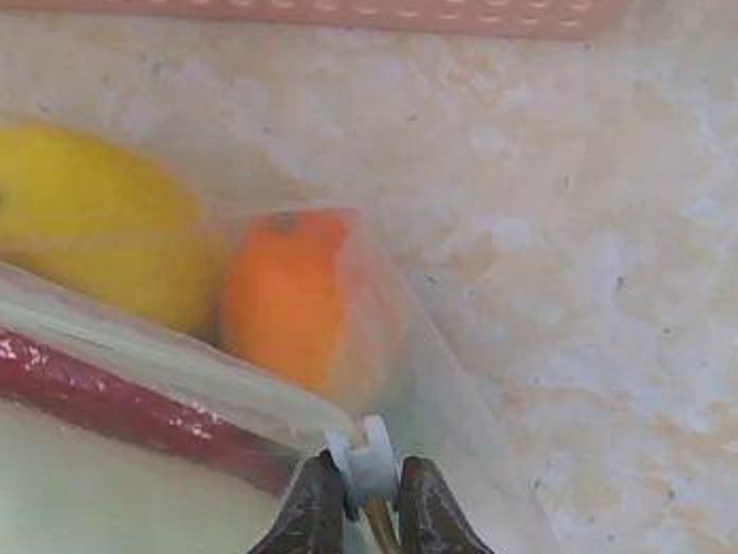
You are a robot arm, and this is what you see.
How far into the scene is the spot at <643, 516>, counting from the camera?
About 34.0 cm
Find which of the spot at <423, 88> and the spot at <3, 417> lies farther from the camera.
The spot at <423, 88>
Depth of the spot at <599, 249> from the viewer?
About 35.4 cm
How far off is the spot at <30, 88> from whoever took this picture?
About 34.9 cm
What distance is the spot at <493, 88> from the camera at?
About 36.0 cm
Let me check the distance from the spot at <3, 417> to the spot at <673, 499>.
About 25.4 cm
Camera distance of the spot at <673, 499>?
About 34.2 cm
